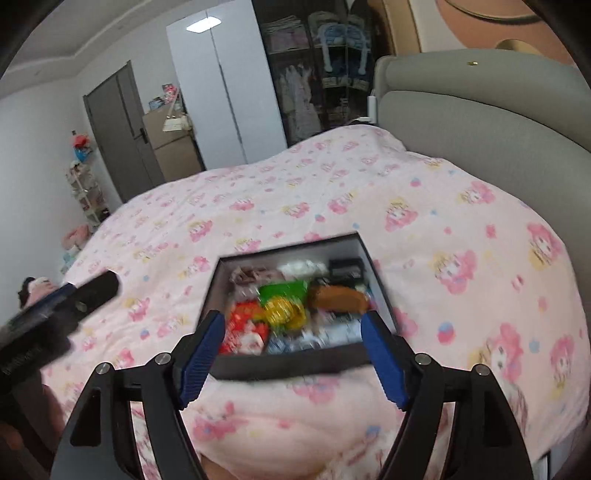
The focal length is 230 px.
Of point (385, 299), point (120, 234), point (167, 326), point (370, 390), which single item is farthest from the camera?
point (120, 234)

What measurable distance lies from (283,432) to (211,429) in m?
0.106

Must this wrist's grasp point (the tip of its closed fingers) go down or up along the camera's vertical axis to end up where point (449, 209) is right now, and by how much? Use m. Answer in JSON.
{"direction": "up", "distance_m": 0.125}

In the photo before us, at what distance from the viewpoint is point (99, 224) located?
6.102 ft

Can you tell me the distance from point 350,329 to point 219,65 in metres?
2.015

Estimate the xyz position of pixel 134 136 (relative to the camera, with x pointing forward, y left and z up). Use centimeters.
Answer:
(190.9, 184.1, 135.4)

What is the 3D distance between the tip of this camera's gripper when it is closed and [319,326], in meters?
0.243

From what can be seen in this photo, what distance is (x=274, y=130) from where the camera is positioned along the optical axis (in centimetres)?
171.7

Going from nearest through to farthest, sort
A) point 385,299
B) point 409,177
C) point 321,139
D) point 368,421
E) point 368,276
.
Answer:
point 368,421 → point 385,299 → point 368,276 → point 409,177 → point 321,139

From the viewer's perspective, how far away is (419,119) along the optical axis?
28.89 inches

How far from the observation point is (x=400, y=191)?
0.508 meters

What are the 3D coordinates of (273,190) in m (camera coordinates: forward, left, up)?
(0.805, 0.072, 0.225)

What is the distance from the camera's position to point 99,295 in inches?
3.61

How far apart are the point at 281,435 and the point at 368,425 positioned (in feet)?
0.359

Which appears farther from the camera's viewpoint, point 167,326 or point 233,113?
point 233,113

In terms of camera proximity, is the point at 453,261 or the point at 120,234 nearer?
the point at 453,261

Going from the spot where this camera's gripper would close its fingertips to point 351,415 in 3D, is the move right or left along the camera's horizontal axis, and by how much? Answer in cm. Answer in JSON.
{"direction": "right", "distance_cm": 7.0}

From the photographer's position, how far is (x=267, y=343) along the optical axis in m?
0.348

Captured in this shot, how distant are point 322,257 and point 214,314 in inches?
14.20

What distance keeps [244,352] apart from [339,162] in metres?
0.783

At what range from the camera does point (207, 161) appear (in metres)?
1.837

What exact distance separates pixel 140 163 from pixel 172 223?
209.7 centimetres

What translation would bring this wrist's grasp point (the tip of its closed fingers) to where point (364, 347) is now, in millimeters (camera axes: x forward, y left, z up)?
(133, -89, -84)

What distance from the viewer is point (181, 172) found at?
190.5 centimetres

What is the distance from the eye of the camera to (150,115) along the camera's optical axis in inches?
58.98

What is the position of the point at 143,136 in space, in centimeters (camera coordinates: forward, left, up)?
(193.8, 169.9, 132.6)

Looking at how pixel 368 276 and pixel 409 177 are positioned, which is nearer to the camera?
pixel 368 276
